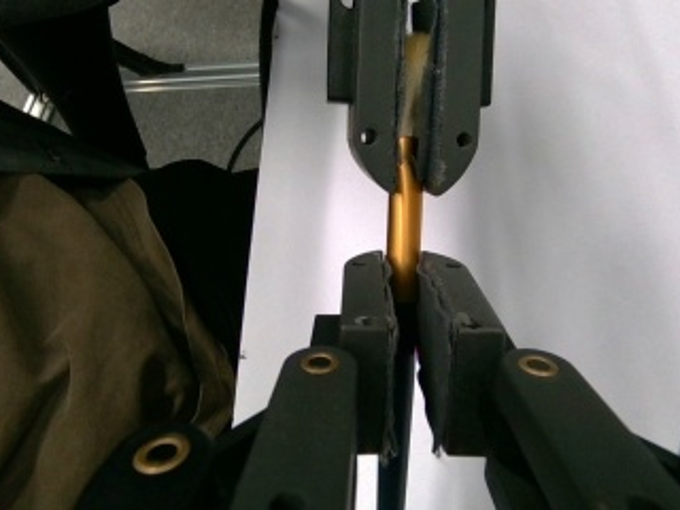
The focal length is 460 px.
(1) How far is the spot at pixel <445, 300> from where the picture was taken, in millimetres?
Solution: I'd say 77mm.
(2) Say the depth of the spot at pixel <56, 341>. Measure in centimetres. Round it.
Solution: Approximately 26cm.
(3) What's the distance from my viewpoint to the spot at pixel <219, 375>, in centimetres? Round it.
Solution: It's about 31cm away.
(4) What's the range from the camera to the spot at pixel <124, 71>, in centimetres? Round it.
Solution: The spot at pixel <124, 71> sits about 127cm away.
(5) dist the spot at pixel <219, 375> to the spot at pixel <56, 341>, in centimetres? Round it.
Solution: They're about 10cm apart.
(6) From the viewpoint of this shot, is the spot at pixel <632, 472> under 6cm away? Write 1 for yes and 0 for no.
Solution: 1
